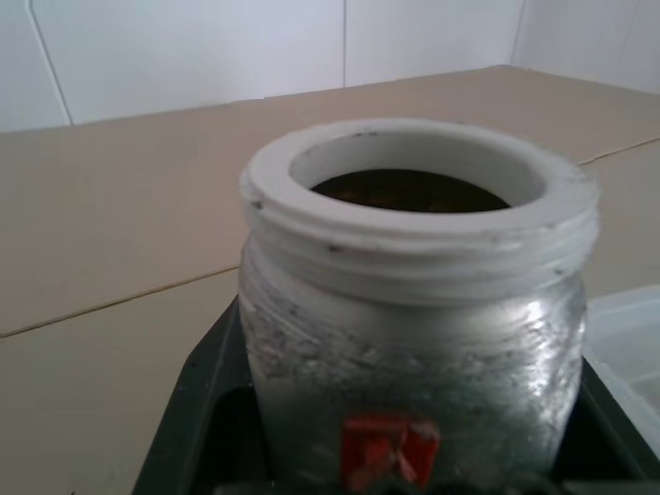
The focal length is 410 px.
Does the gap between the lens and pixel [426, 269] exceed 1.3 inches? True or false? true
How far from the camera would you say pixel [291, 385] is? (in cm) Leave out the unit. 5.7
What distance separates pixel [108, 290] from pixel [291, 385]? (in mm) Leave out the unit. 208
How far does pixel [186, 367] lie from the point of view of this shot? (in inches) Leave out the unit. 2.5
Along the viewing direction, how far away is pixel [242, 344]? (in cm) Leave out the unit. 6.7
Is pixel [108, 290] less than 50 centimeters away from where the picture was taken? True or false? true
